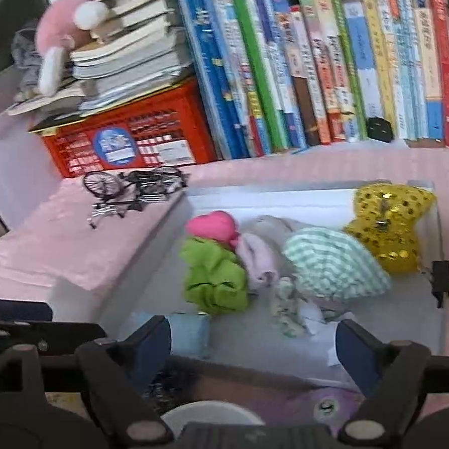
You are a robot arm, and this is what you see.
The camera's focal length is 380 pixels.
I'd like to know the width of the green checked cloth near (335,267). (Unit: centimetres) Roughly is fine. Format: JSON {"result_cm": 5}
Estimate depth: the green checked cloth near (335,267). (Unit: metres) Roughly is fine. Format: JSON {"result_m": 0.26}
